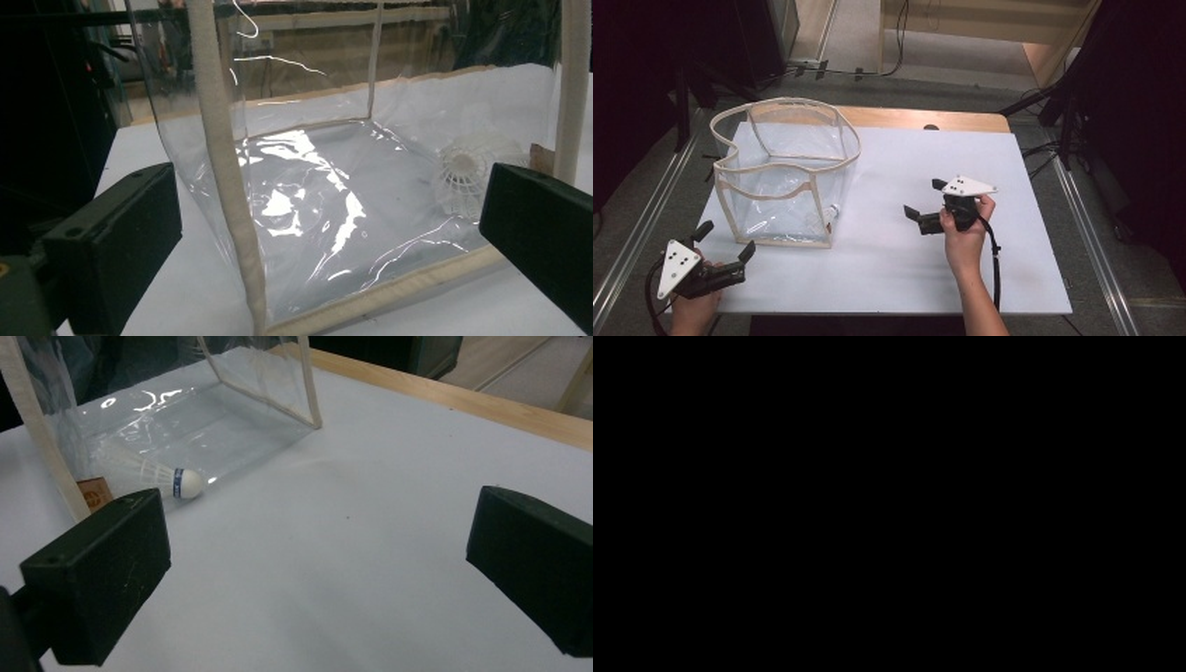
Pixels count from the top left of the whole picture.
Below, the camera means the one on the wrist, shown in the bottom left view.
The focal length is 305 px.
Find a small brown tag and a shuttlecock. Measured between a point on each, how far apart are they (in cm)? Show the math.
Small brown tag: at (94, 494), depth ≈ 22.0 cm
Shuttlecock: at (171, 479), depth ≈ 25.6 cm
Offset across the image ≈ 4.4 cm
Depth offset = 25.6 − 22.0 = 3.6 cm
Distance = √(offset across the image² + depth offset²) = √(4.4² + 3.6²) = 5.7 cm
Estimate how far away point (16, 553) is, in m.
0.246
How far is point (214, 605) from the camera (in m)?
0.199
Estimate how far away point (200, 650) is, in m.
0.179
